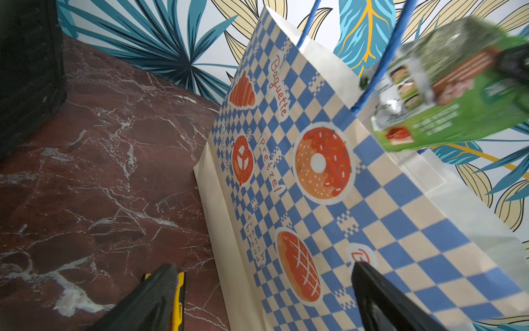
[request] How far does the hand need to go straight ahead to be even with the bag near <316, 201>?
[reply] 4.1cm
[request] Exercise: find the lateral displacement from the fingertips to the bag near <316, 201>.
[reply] 3.6cm to the right
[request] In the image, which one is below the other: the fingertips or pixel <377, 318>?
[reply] pixel <377, 318>
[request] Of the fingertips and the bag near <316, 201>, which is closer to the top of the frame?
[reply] the bag near <316, 201>
